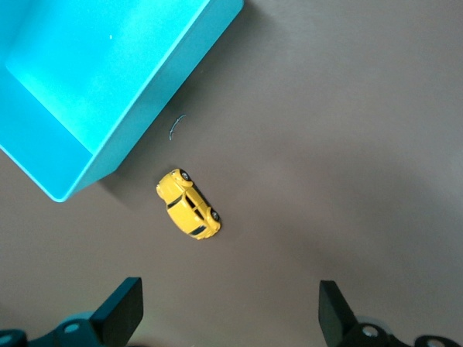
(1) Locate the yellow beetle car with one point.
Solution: (187,205)
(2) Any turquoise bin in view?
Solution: Yes.
